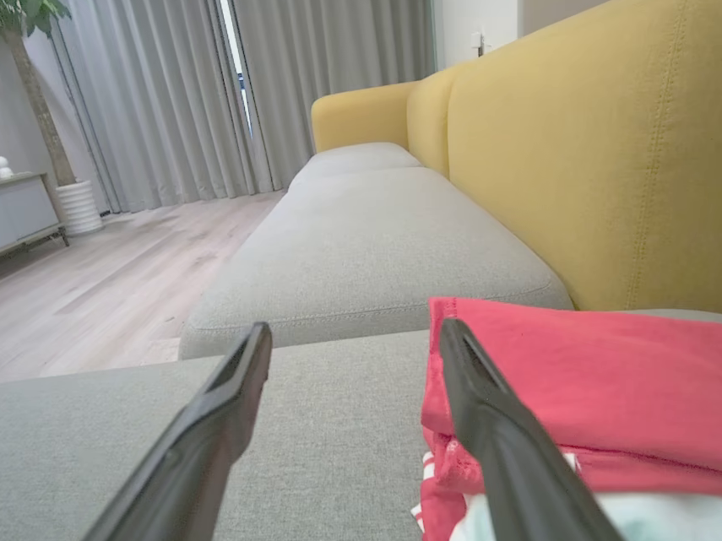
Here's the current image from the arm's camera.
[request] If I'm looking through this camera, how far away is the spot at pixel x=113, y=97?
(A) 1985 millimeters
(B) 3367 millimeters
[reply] (B) 3367 millimeters
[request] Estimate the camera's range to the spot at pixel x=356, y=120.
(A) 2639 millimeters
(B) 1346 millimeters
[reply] (A) 2639 millimeters
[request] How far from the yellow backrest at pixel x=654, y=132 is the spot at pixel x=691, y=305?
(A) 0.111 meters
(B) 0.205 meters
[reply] (B) 0.205 meters
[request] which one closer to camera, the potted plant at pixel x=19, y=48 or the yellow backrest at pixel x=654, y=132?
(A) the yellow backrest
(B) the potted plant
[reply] (A) the yellow backrest
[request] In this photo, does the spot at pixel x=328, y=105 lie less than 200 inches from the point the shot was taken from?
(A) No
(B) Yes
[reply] (B) Yes
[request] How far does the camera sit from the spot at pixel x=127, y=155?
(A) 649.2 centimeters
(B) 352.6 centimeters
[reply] (B) 352.6 centimeters
